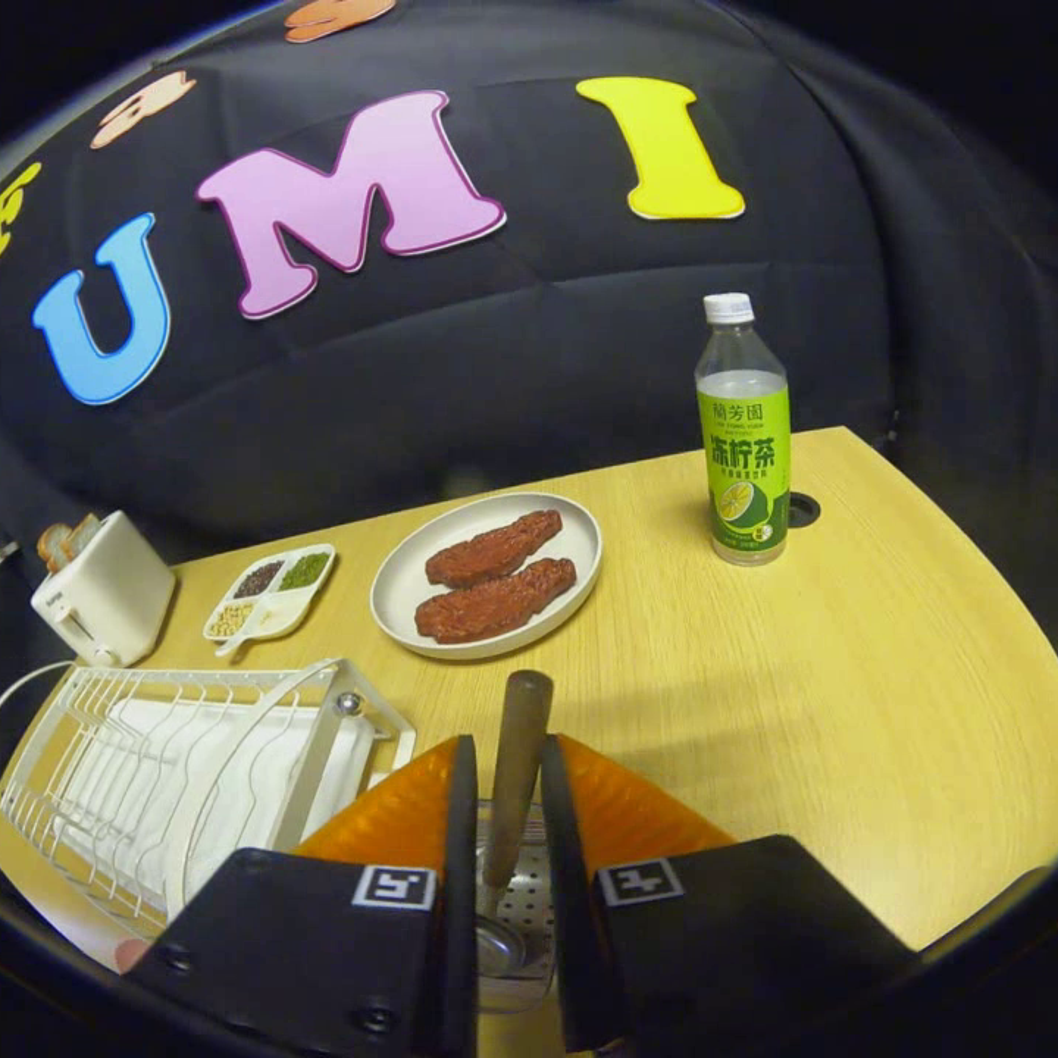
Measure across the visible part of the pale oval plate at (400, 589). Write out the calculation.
True span ≈ 20.4 cm
Edge pixels: (376, 622), (600, 533)
Span in pixels = √((600 - 376)² + (622 - 533)²) = 241 px
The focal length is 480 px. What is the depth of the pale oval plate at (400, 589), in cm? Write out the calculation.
Distance = focal length × true span / span in pixels = 480 × 20.4 / 241 = 40.6 cm
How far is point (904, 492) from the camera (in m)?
0.306
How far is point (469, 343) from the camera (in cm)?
52.9
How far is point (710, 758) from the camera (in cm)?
21.7
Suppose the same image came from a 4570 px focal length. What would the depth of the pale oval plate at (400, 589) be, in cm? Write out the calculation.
Distance = focal length × true span / span in pixels = 4570 × 20.4 / 241 = 386.8 cm
